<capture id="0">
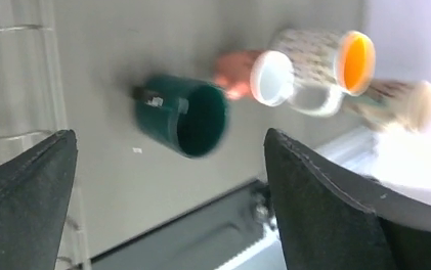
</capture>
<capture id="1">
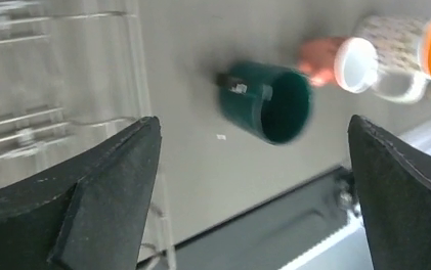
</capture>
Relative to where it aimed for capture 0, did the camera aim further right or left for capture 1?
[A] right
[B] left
B
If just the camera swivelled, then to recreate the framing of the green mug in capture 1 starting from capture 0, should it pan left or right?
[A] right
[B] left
B
